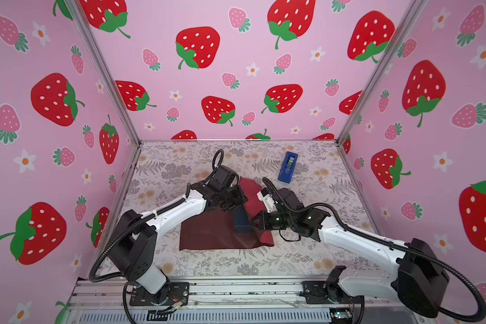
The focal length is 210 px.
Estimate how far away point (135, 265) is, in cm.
43.9
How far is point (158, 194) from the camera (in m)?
1.020
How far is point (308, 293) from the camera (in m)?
0.751
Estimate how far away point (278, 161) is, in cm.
114.9
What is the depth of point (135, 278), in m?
0.467
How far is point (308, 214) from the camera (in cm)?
61.2
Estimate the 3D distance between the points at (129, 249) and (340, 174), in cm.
102.3
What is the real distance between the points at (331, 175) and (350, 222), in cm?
25.6
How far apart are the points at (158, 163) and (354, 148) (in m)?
1.088
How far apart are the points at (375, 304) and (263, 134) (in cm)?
88.3
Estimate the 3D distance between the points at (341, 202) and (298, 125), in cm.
46.6
